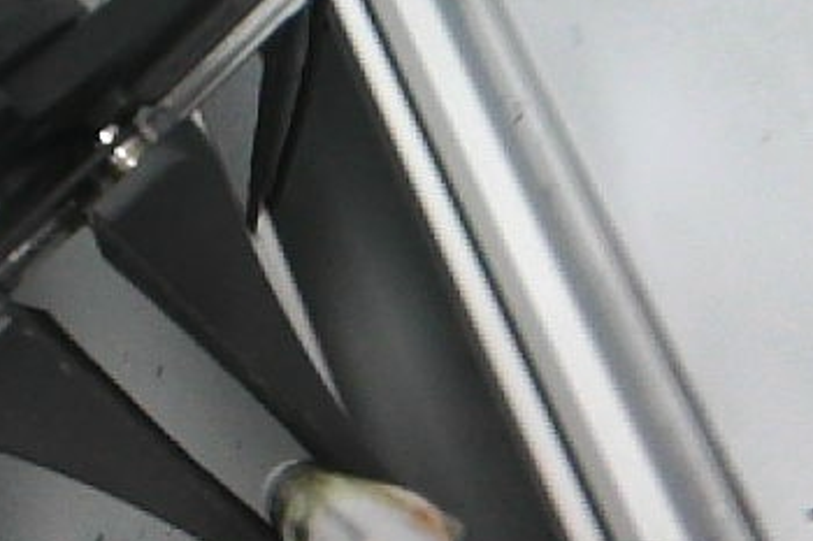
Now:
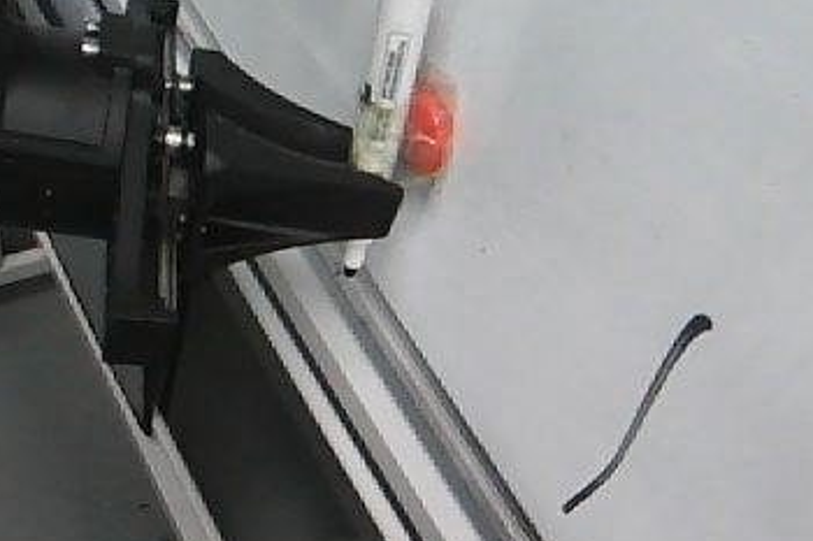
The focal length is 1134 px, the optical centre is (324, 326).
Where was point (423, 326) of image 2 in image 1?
[632, 225]
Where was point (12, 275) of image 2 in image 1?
hidden
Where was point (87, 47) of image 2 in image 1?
moved
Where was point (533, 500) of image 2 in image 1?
[762, 487]
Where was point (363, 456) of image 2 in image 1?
[513, 346]
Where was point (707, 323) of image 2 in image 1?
out of view
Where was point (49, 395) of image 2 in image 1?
hidden
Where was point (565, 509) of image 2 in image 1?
out of view
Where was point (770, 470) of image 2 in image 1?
out of view
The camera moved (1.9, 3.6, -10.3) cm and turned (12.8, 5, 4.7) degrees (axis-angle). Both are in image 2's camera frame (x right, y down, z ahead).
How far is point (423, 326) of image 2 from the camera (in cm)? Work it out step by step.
In image 1: (632, 225)
Lens distortion: small
With the camera's turn undone = (632, 225) rotated by (-12.8, -5, -4.7) degrees = (530, 458)
Parallax in y = 458 − 326 = 132 px
Pixels from centre = 458 − 326 = 132 px
Depth = (focal length × move down − pixels from centre × move ahead) ÷ parallax = (1134 × 3.6 − 132 × (-10.3)) ÷ 132 = (4082.4 − (-1359.6)) ÷ 132 = 5442 ÷ 132 = 41.2 cm
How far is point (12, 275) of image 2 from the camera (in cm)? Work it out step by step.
In image 1: hidden, so can't triangulate
Depth ≈ 139.1 cm
